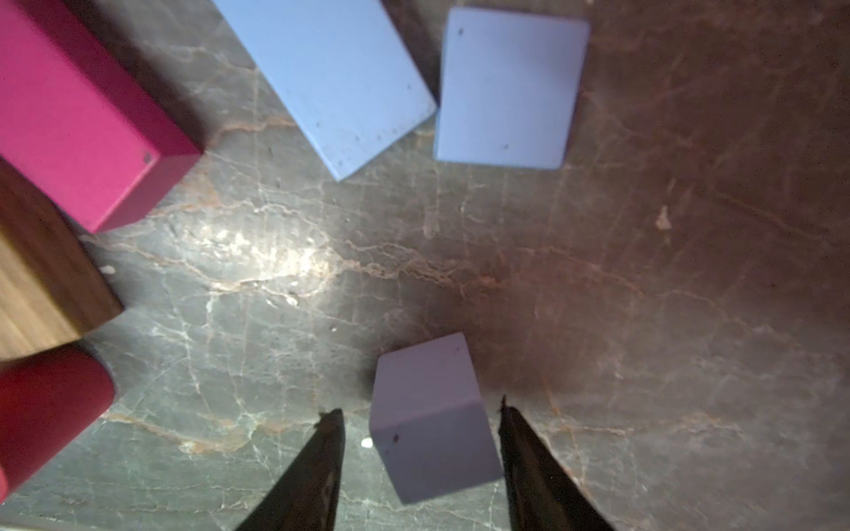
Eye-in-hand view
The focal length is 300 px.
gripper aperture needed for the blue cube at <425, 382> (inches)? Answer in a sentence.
The blue cube at <425, 382> has a width of 1.2 in.

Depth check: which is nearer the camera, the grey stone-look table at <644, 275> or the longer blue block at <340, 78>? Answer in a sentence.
Of the grey stone-look table at <644, 275> and the longer blue block at <340, 78>, the lower depth value goes to the longer blue block.

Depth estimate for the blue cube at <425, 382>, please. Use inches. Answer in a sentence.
From the viewpoint of this photo, the blue cube at <425, 382> is 3.3 in away.

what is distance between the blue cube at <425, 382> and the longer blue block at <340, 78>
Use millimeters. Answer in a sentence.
As the crow flies, the blue cube at <425, 382> to the longer blue block at <340, 78> is 73 mm.

